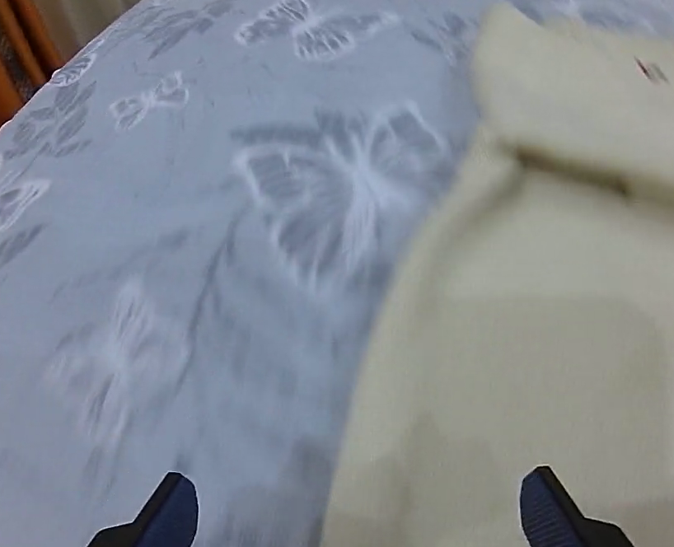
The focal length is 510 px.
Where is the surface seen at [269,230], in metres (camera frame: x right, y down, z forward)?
(-0.033, -0.021, 0.245)

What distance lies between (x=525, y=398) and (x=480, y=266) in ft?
0.214

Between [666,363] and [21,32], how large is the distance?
1.227 m

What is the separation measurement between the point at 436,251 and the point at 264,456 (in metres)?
0.114

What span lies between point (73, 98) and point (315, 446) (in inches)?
14.06

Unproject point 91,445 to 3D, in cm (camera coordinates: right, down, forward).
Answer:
(-10.4, 6.8, 18.5)

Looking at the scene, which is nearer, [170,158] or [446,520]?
[446,520]

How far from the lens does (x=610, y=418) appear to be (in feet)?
0.563

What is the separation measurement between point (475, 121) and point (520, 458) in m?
0.200

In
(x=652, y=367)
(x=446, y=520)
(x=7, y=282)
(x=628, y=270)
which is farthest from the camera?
(x=7, y=282)

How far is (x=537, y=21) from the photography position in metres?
0.381

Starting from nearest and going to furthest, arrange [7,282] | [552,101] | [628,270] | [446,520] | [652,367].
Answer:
1. [446,520]
2. [652,367]
3. [628,270]
4. [7,282]
5. [552,101]

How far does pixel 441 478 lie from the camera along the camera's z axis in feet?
0.545

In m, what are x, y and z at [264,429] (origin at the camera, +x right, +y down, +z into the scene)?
(-0.028, 0.058, 0.184)

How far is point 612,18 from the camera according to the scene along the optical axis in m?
0.396

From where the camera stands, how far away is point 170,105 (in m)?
0.332

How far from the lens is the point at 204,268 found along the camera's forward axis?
235 mm

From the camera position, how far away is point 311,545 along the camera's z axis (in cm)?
15.6

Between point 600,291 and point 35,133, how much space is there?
40.1 centimetres

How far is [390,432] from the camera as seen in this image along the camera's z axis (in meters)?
0.178

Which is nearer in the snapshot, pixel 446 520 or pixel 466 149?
pixel 446 520

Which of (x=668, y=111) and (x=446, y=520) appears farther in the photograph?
(x=668, y=111)

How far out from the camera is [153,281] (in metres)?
0.233
